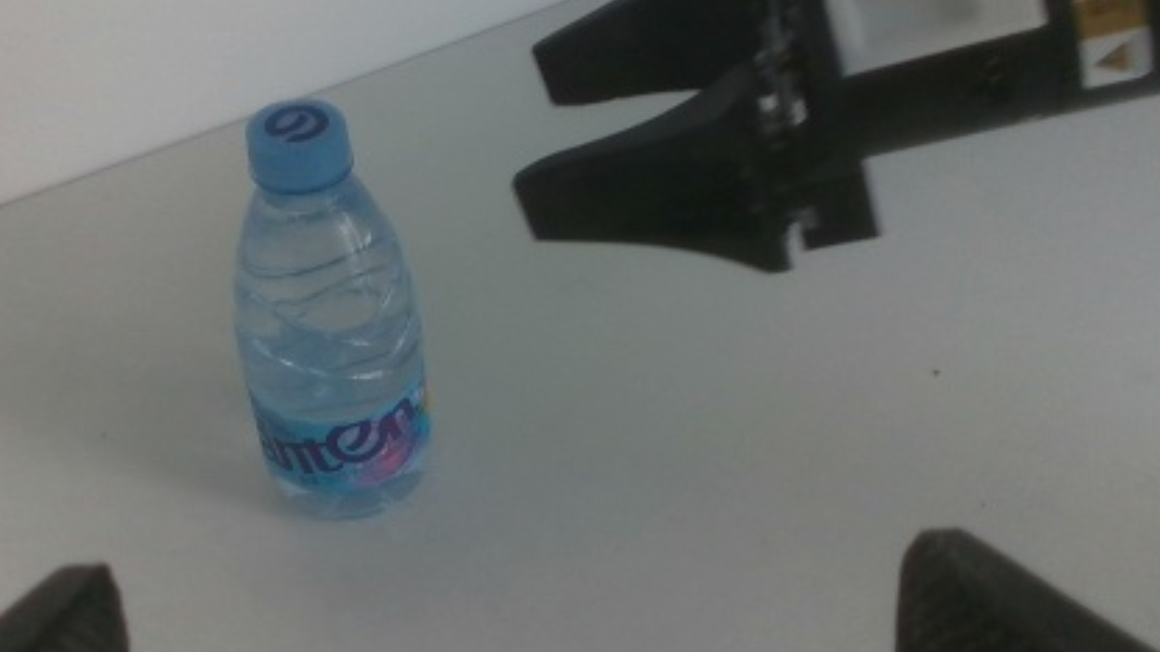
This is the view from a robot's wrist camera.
Query: Not the length, the width: how wide is the bottle located at x=338, y=316?
Result: 6.1cm.
Query: depth from camera for the bottle located at x=338, y=316
Result: 41.3cm.
